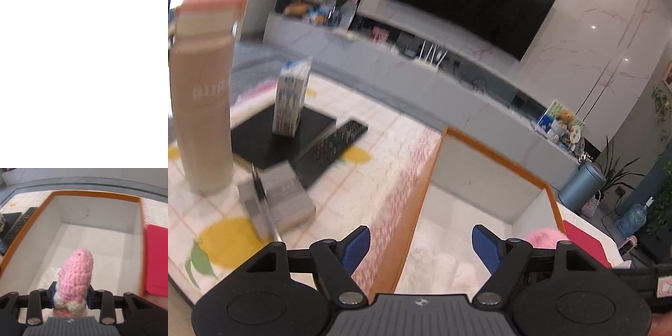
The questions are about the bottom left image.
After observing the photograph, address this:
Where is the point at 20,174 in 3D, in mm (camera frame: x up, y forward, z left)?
(1317, 1622, 1027)

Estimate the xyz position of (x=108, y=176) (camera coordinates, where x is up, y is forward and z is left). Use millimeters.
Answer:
(960, 1387, -331)

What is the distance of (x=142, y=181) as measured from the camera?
1276mm

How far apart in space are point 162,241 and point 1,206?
1899 millimetres

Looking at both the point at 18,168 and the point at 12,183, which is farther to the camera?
the point at 12,183

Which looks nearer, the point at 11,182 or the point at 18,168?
the point at 18,168

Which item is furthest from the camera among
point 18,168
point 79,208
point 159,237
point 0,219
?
point 18,168

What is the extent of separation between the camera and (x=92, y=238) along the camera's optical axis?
1.074ft

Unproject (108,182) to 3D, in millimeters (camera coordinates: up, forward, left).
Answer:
(825, 1336, -314)

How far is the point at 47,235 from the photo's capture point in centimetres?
30.0

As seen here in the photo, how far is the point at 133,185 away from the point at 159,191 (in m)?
0.325

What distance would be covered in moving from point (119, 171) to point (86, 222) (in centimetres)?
138.4

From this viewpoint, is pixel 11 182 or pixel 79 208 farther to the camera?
pixel 11 182

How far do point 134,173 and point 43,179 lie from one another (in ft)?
4.280

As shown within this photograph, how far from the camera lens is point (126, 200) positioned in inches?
9.98

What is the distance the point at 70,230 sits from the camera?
1.155 ft

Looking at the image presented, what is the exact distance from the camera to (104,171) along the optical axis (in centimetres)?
135.2

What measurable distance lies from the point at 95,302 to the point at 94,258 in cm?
20.4

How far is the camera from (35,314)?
2.33 inches

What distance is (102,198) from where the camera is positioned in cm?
26.9

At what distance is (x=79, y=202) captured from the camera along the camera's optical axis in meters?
0.296

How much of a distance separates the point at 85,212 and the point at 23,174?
2009mm

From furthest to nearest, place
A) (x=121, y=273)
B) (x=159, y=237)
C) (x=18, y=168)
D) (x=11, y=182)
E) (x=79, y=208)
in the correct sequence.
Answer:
(x=11, y=182) → (x=18, y=168) → (x=79, y=208) → (x=121, y=273) → (x=159, y=237)
